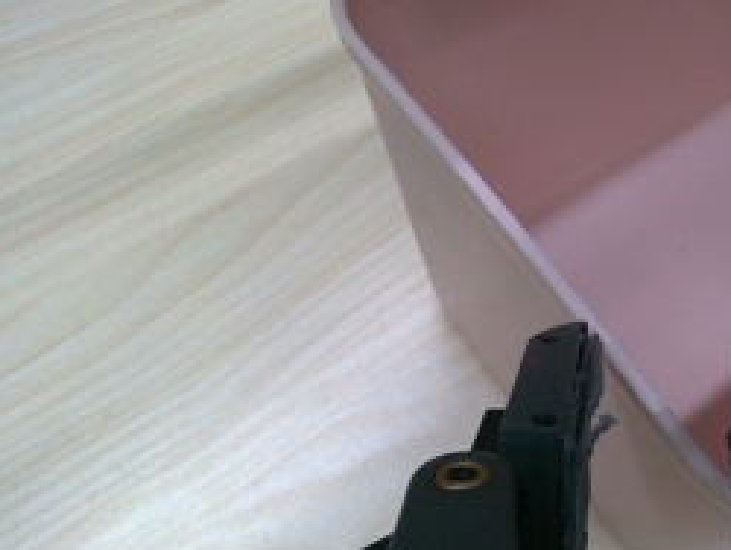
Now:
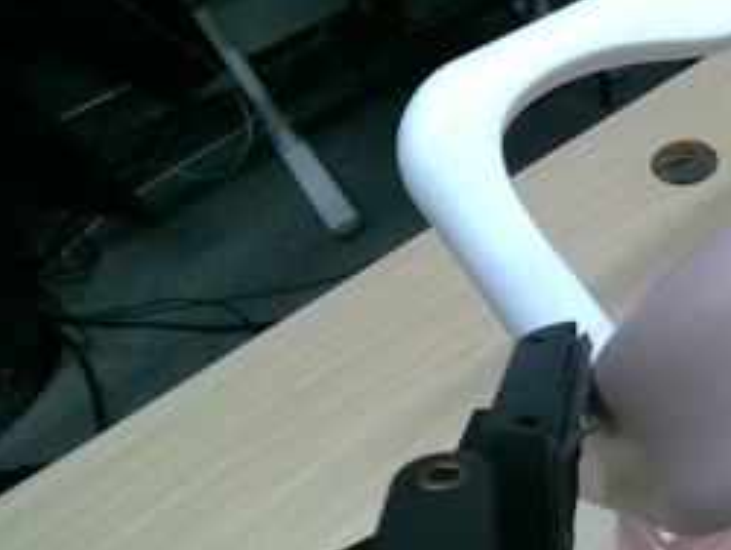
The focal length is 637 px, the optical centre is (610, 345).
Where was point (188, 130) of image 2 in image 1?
out of view
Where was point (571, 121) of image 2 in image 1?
out of view
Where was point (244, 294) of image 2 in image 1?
out of view
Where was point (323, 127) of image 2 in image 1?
out of view
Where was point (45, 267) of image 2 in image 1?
out of view
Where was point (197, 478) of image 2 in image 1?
out of view
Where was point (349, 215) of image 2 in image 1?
out of view
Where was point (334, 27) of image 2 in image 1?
out of view
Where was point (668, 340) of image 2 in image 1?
moved
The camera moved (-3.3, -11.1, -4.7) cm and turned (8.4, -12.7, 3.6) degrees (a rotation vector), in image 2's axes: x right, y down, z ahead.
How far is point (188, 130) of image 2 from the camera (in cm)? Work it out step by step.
Same point in image 1: out of view, so can't triangulate
Depth by eye ≈ 167.9 cm
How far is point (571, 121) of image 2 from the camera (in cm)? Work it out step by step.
Same point in image 1: out of view, so can't triangulate
Depth by eye ≈ 151.5 cm
